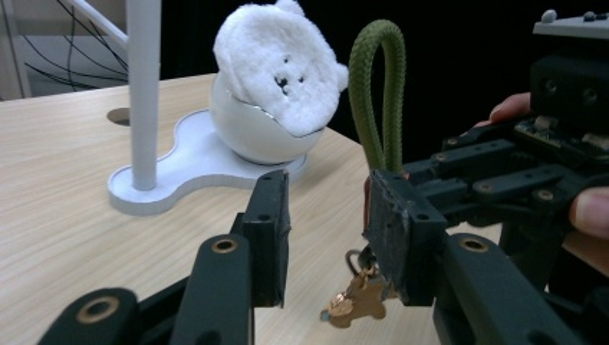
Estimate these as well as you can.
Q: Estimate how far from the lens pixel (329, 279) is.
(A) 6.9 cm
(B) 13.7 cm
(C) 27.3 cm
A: (C) 27.3 cm
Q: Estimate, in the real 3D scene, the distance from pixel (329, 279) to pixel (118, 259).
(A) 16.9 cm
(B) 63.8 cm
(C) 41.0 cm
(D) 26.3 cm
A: (A) 16.9 cm
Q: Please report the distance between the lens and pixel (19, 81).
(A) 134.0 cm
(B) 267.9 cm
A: (A) 134.0 cm
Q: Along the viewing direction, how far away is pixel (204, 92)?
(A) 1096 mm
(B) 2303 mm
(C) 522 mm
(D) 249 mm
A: (C) 522 mm
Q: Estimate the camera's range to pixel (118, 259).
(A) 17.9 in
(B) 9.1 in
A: (B) 9.1 in
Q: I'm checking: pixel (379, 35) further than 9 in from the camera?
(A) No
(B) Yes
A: (A) No
